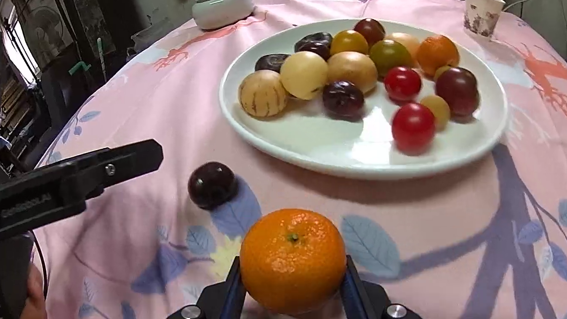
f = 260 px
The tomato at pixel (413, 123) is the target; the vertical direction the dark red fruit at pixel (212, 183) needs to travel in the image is up.
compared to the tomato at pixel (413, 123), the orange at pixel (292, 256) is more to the left in this shot.
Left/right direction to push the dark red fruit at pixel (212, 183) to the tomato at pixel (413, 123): right.
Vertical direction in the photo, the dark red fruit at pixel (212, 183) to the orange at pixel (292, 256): down.
